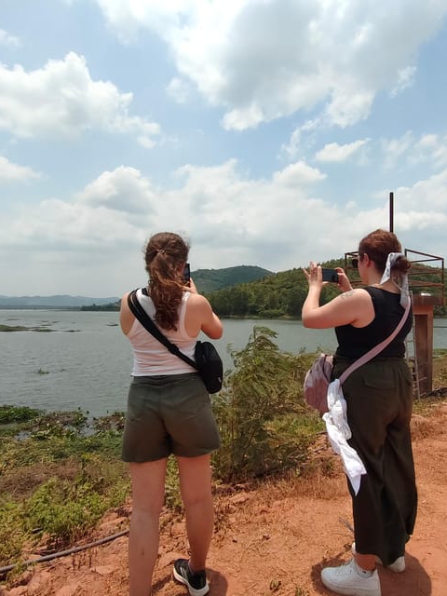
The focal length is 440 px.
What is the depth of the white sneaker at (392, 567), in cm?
303.3
